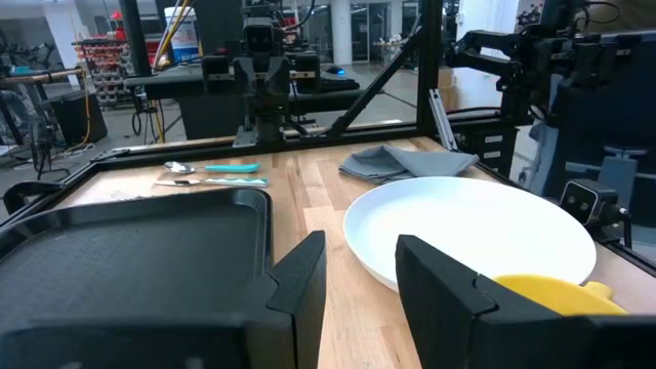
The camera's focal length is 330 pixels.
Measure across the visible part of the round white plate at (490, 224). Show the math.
True span ≈ 24.5 cm
Opposite edges: (346, 235), (583, 227)
Span in the image = sqrt((583 - 346)^2 + (235 - 227)^2) = 237 px
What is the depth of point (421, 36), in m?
0.715
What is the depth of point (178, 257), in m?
0.387
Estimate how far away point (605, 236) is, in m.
0.385
